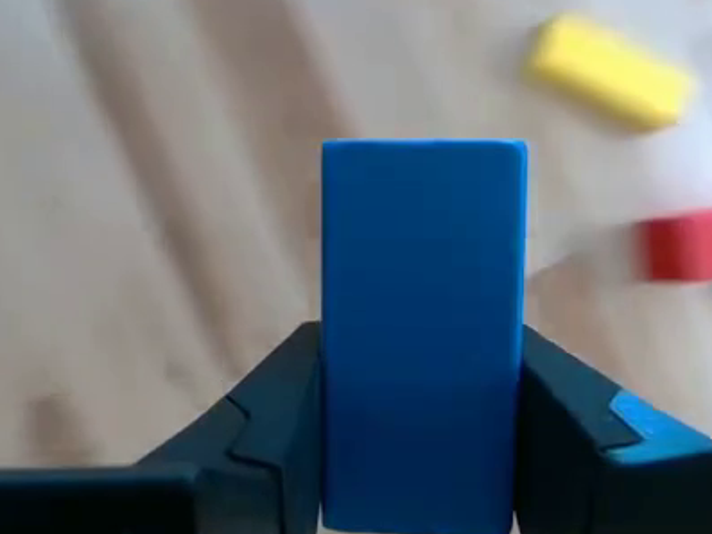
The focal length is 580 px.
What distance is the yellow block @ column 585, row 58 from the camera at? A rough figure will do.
25 cm
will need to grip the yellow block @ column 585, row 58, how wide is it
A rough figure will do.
3 cm
